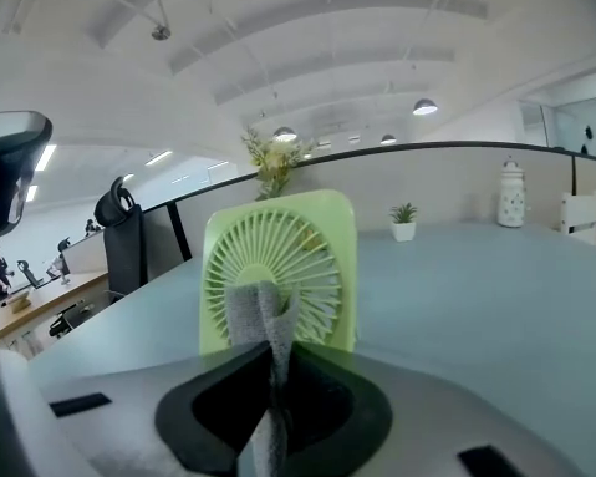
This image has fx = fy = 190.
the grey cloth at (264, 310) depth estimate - 10.1 cm
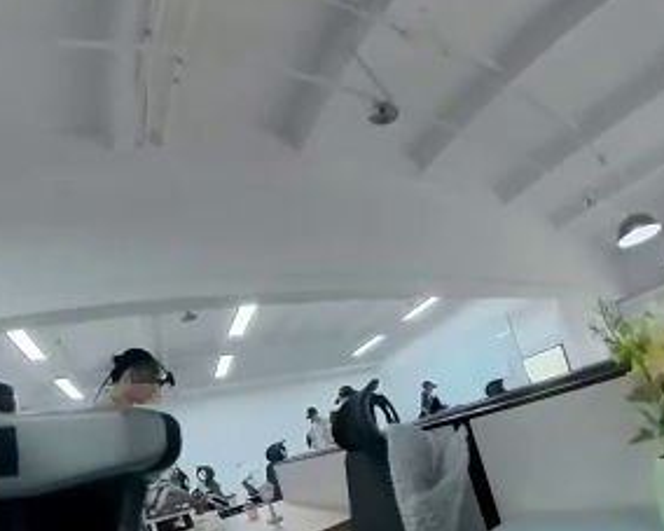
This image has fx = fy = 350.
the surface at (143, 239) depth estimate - 239.1 cm
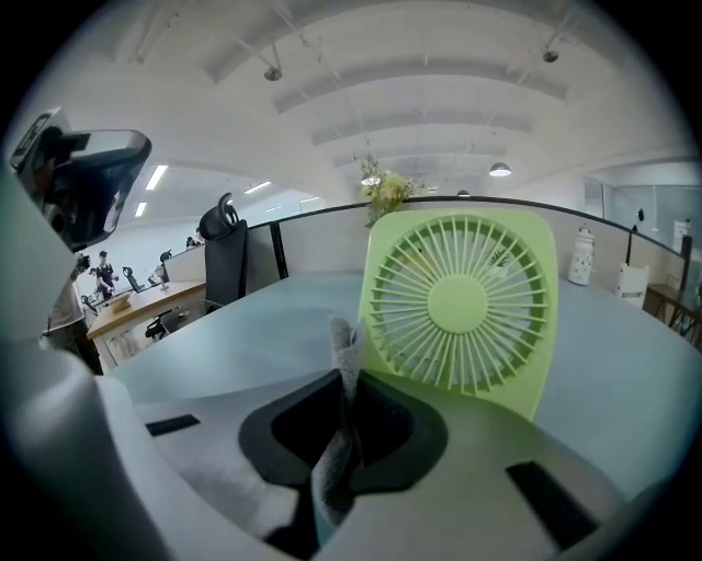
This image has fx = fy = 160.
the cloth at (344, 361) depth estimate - 9.7 cm
